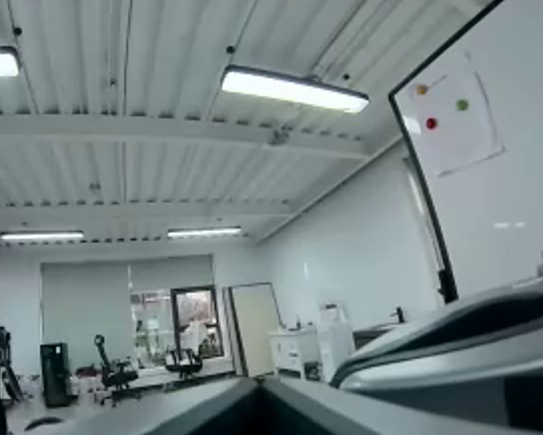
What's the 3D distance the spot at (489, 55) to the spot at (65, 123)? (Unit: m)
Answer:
2.59m
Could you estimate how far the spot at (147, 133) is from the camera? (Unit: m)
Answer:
2.31m
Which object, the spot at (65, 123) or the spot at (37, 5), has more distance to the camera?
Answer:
the spot at (65, 123)
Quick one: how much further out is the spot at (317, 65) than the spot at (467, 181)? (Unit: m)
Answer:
1.42m
